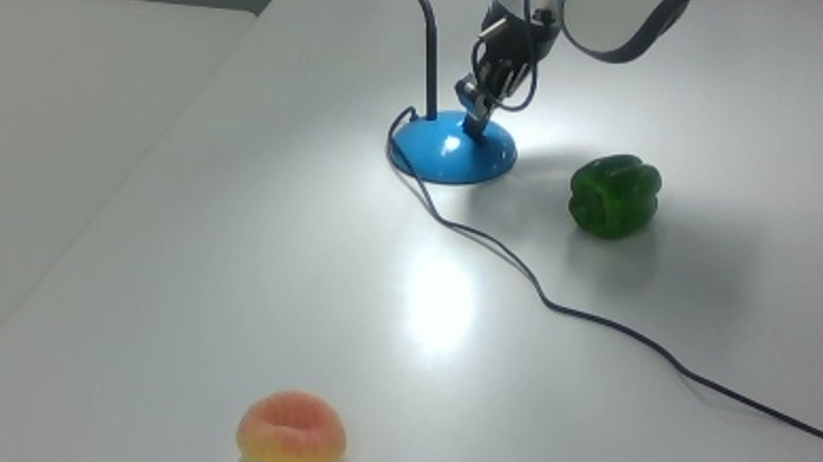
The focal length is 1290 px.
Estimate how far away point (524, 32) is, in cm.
124.8
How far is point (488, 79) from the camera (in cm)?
129.8
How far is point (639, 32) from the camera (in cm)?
108.0
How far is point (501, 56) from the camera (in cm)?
127.6
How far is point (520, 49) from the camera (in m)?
1.265
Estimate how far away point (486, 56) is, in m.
1.287
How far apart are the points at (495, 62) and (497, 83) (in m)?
0.041
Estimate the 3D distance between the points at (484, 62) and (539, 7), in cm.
9.7
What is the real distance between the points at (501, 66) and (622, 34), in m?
0.223
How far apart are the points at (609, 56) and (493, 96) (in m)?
0.237
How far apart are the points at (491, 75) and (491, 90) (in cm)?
3.6
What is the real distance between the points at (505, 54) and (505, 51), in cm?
0.2
